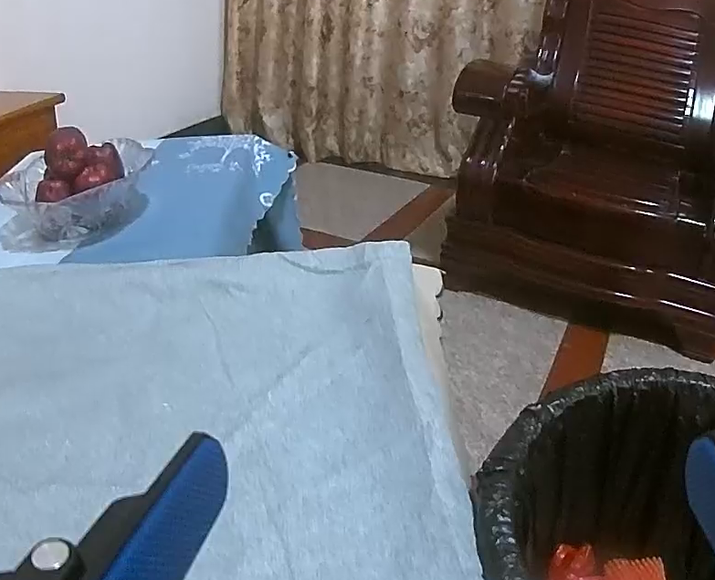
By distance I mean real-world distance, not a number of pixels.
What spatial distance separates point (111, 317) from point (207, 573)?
1.126 ft

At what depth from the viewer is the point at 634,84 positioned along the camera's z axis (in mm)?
1616

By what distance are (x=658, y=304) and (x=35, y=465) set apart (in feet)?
4.487

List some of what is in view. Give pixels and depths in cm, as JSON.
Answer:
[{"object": "grey-blue cloth", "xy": [90, 418], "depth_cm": 46.6}, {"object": "black bag", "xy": [602, 418], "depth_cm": 45.3}]

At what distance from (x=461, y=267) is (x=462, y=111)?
44.1cm

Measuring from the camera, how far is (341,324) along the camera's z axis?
575 mm

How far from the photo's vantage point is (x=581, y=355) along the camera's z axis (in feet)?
4.354

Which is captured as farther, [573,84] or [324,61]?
[324,61]

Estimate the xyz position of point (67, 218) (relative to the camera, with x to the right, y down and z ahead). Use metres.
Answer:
(-0.429, -0.101, 0.740)

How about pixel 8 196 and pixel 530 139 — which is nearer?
pixel 8 196

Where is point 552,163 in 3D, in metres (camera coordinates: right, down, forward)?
(0.554, -0.369, 1.526)

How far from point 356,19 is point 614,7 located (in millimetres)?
1096

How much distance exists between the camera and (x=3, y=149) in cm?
132.3

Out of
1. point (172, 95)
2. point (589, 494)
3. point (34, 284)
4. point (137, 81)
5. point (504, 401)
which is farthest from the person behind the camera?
point (172, 95)

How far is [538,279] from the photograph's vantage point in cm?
143.9

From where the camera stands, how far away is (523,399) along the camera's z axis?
1.204 metres

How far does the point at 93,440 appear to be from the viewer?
0.445 m

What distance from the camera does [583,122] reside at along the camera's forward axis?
67.55 inches
